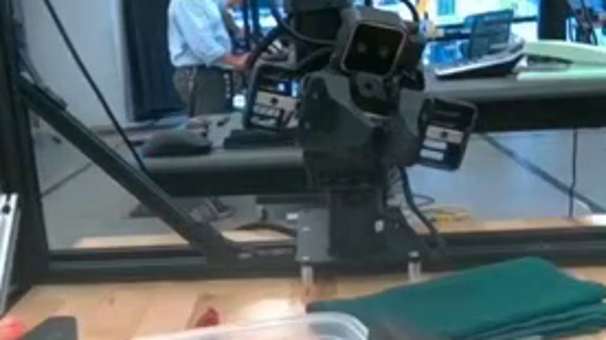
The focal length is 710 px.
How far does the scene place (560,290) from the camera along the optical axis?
65.1 centimetres

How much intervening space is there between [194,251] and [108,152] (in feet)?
0.488

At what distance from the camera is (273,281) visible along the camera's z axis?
0.750 m

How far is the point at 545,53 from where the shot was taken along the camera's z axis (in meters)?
1.145

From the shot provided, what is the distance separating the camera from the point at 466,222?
885 millimetres

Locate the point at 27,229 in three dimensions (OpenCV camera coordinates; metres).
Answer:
(-0.307, 0.065, 0.752)

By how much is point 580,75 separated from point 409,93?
0.557 m

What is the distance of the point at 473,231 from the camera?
2.739ft

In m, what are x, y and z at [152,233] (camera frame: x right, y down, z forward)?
(-0.202, 0.085, 0.933)

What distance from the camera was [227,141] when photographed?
1.230 metres

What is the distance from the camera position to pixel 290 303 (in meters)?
0.687

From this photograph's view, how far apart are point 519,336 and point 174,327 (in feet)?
0.948

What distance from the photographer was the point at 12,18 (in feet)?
2.370

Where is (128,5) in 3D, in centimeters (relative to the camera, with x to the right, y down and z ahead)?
(-114.1, -107.1, 457.7)

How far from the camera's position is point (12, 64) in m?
0.722
